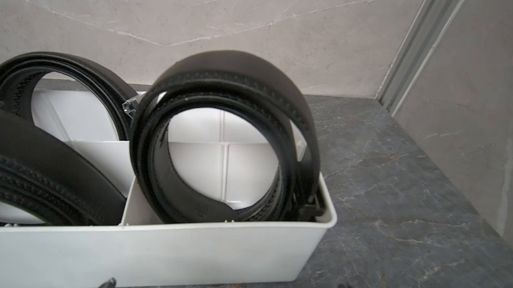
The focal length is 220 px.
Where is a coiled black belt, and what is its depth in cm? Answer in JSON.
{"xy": [228, 81], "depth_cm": 10.8}
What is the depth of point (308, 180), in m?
0.14
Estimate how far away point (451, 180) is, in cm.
34.4
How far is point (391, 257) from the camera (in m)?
0.20
